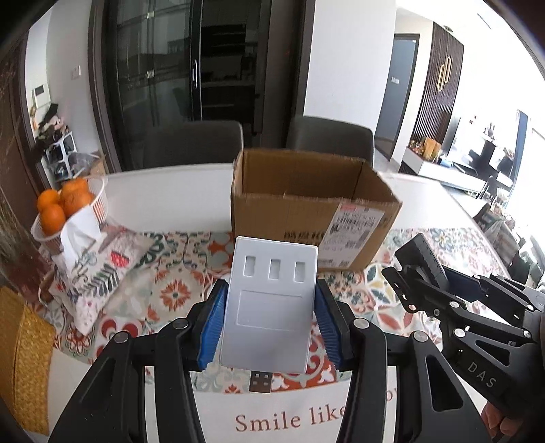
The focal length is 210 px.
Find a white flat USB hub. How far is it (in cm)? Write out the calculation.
Position in the image: (269, 306)
Edges: (226, 300), (313, 312)
Apparent size = √((313 − 226)² + (312 − 300)²) = 88 px
Physical size ≈ 4.7 cm
Depth = focal length × physical size ÷ apparent size = 210 × 4.7 ÷ 88 = 11.2 cm
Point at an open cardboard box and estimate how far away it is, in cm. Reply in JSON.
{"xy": [306, 211], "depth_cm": 25.5}
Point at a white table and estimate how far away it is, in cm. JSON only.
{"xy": [170, 191], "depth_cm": 51.0}
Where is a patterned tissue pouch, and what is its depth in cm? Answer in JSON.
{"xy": [102, 265], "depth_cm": 26.2}
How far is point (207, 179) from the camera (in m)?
0.556
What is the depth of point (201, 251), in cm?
37.4
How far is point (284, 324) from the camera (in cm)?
10.4
